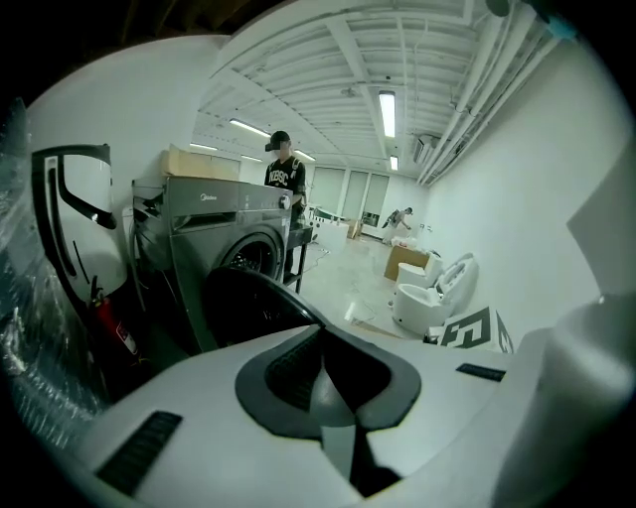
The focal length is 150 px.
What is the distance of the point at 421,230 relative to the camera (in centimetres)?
402.2

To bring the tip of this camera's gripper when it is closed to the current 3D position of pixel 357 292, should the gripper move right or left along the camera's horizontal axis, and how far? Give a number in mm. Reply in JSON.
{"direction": "right", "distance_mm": 516}

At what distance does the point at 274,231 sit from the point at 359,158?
4.95 metres

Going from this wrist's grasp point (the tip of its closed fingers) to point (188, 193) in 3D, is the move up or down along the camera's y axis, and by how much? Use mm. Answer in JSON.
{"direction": "up", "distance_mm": 190}

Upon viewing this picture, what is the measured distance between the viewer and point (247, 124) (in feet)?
8.45

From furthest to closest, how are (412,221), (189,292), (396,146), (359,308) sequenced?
(412,221)
(396,146)
(359,308)
(189,292)

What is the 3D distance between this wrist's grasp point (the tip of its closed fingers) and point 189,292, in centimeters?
43.1

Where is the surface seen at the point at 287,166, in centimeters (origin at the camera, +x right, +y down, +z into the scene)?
(-30.7, -83.6, 130.6)

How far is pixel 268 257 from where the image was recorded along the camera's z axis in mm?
731

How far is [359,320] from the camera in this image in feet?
4.87

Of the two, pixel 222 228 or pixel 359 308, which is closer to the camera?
pixel 222 228

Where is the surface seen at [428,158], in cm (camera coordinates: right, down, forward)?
(243.9, -212.7, 258.3)

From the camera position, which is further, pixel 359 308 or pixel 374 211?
pixel 374 211

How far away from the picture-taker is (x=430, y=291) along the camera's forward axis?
1.46 m

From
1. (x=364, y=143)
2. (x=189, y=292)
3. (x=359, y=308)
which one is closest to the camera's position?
(x=189, y=292)

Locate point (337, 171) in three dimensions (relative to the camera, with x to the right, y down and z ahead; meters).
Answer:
(0.629, -2.923, 4.930)

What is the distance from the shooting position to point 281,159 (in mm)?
1289

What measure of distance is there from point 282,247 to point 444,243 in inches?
106.14

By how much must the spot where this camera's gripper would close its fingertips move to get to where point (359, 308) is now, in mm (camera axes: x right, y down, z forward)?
(464, 607, 1588)

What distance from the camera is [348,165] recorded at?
479.8 centimetres

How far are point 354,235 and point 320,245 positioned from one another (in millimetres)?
1705

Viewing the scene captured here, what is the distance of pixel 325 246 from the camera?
12.037 feet

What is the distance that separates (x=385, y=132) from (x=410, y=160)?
6.907 feet

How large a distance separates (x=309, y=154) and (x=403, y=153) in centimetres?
318.3

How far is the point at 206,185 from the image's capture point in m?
0.30

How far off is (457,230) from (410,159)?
2.84 m

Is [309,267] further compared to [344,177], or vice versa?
[344,177]
